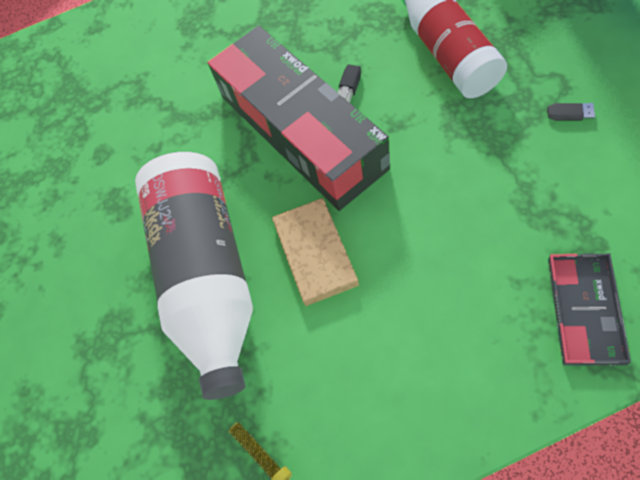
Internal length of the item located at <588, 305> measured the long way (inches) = 3.1
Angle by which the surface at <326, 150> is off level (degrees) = 0
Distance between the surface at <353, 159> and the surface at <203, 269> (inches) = 5.5
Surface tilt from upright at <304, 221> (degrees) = 90
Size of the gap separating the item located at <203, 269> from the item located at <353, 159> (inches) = 2.1
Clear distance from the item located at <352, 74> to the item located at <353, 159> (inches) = 0.4
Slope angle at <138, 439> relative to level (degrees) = 0
